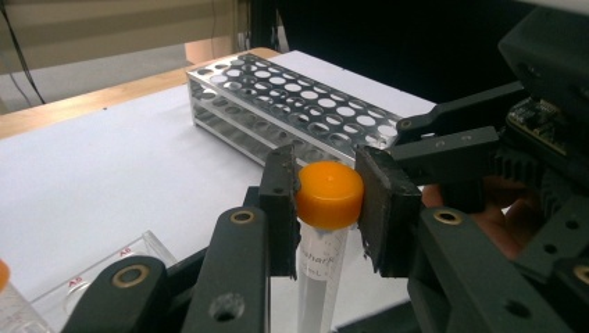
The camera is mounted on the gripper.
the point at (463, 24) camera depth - 36.4 in.
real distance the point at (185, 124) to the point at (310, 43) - 46.9 in.
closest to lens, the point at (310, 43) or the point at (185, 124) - The point at (185, 124).
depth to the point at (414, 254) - 3.0 in.
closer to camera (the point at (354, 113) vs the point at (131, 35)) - The point at (354, 113).
